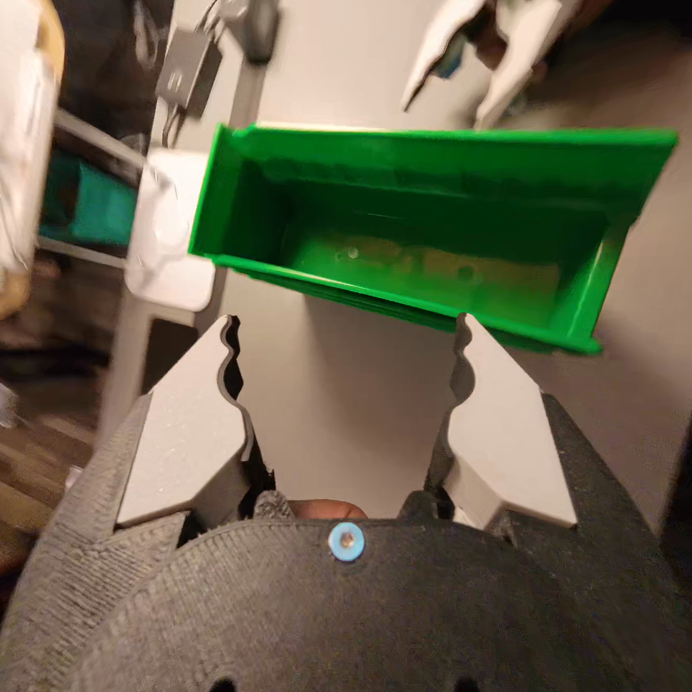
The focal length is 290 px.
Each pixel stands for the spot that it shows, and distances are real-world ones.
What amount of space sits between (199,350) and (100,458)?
0.045m

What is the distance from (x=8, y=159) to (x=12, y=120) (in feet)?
0.125

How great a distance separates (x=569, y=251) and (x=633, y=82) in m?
0.248

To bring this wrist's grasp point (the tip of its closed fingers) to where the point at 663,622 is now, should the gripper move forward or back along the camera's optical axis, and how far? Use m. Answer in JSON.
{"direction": "back", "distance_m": 0.108}

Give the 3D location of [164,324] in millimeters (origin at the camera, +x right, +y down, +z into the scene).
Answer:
(-289, -34, 463)

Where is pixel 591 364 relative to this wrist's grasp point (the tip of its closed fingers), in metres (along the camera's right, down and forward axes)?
(0.262, 0.036, 0.157)

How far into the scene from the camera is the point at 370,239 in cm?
28.6

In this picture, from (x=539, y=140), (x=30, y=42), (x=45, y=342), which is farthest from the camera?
(x=45, y=342)

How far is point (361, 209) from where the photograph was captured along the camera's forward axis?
0.923ft

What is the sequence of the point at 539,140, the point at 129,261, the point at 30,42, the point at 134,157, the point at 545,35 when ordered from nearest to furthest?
the point at 539,140, the point at 545,35, the point at 30,42, the point at 134,157, the point at 129,261

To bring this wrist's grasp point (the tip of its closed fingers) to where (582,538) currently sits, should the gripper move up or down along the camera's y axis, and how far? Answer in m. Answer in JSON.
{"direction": "down", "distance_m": 0.052}

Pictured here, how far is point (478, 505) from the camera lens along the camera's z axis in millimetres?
63

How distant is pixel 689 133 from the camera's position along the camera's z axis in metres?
0.287

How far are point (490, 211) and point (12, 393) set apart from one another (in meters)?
2.032

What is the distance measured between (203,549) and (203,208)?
0.246m

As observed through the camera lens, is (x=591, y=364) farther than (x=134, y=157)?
No

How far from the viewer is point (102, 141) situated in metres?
0.373

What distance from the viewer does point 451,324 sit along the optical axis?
198 mm

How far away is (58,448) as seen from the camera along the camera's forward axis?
1826 millimetres

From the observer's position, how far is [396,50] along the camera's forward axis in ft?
1.189

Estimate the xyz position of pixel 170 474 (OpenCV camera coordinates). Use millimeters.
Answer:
(-39, 29, 65)

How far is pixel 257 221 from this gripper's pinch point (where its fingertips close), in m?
0.187

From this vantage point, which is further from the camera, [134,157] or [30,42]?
[134,157]

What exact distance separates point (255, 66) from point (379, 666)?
1.955 ft

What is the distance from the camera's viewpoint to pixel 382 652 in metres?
0.039

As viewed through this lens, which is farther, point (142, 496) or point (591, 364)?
point (591, 364)

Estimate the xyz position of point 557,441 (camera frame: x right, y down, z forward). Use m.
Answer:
(0.052, 0.024, 0.072)
